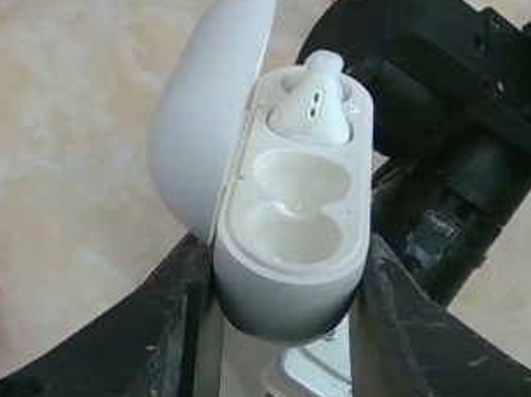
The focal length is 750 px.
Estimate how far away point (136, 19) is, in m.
0.537
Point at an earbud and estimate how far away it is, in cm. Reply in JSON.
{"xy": [309, 118], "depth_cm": 13.0}
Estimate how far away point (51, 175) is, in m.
0.459
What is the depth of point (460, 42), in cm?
28.2
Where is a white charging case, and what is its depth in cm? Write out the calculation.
Position in the image: (268, 196)
Endpoints: (198, 25), (349, 300)
Span in the image = sqrt((349 - 198)^2 + (300 - 25)^2) = 314 px
Physical span ≈ 5.3 cm
Distance from the camera = focal length * physical span / span in the image = 750 * 5.3 / 314 = 12.7 cm
